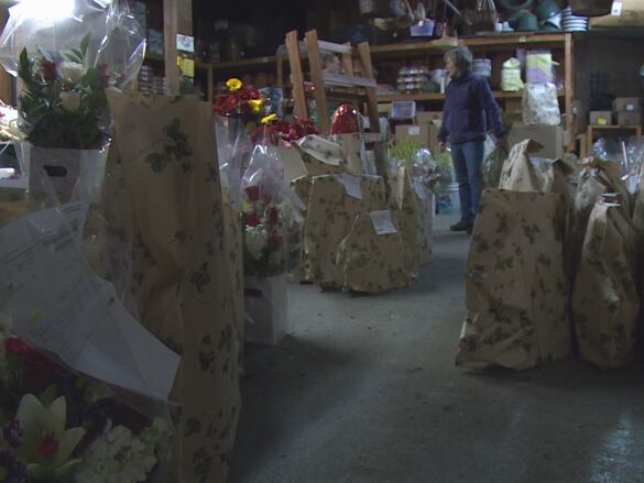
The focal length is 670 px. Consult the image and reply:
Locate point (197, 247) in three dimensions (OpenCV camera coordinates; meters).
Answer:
(-0.19, 0.01, 1.04)

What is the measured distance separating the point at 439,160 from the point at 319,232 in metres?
3.05

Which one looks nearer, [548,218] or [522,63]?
[548,218]

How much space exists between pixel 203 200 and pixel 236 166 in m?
0.91

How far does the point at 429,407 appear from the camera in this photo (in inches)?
67.0

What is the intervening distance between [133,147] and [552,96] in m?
6.19

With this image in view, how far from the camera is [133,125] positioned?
3.27 ft

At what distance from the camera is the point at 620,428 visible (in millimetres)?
1548

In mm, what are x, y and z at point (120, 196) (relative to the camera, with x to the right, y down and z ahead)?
(-293, -66, 996)

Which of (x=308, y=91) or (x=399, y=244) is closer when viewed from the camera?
(x=399, y=244)

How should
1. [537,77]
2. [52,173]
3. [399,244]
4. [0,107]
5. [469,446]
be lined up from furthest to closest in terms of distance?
[537,77], [0,107], [399,244], [469,446], [52,173]

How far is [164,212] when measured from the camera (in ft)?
3.29

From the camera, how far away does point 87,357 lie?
0.72 m

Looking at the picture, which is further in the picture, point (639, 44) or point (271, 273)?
point (639, 44)

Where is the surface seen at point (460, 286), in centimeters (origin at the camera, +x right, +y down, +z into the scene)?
(64, 21, 308)

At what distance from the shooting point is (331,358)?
2114 millimetres

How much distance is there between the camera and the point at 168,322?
3.35 feet

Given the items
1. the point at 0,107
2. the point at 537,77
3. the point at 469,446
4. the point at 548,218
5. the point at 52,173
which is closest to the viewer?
the point at 52,173

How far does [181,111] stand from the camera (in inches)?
40.3

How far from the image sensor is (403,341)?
228 centimetres

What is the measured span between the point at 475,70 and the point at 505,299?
5495 mm

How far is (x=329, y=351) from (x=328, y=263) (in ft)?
2.90

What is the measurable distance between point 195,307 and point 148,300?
76 mm
